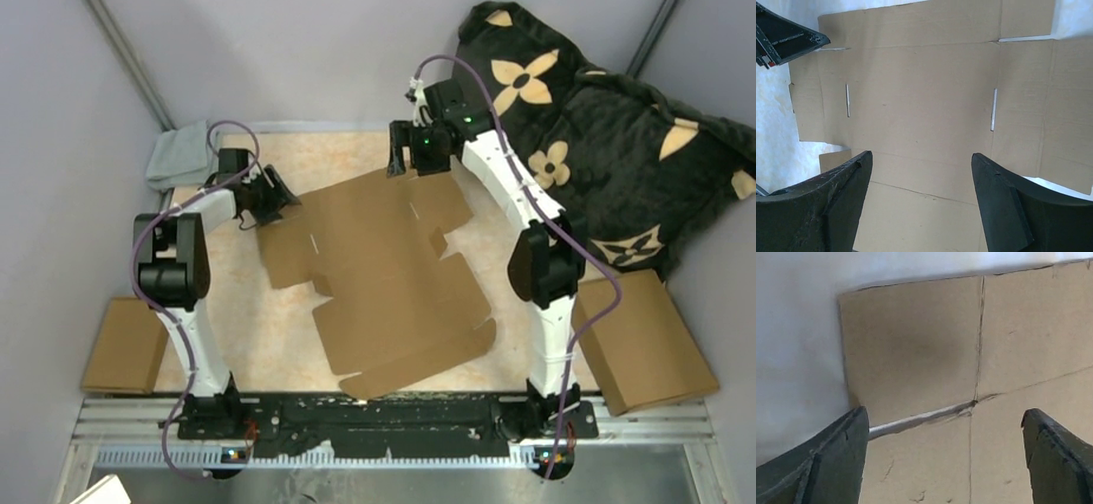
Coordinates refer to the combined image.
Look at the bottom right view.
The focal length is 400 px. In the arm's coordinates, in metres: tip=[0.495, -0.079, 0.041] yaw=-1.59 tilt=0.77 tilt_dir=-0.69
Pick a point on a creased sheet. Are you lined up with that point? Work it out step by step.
Creased sheet: at (1084, 358)
Where the gripper would land, going straight down: (923, 400)
Gap right in the picture ≈ 0.100 m
Gap up in the picture ≈ 0.004 m
Picture right, in the arm's axes = (cos(yaw), sin(yaw)) = (cos(-1.59), sin(-1.59)) = (-0.019, -1.000)
Picture up, in the arm's axes = (-sin(yaw), cos(yaw)) = (1.000, -0.019)
Move = gap right * picture right + gap up * picture up = 0.100 * (-0.019, -1.000) + 0.004 * (1.000, -0.019) = (0.002, -0.100) m
Goal = tip + move = (0.495, -0.079) + (0.002, -0.100) = (0.497, -0.179) m
Distance to move = sqrt(0.002^2 + (-0.100)^2) = 0.100 m
Lined up (within 0.02 m)? 0.100 >= 0.02, so no
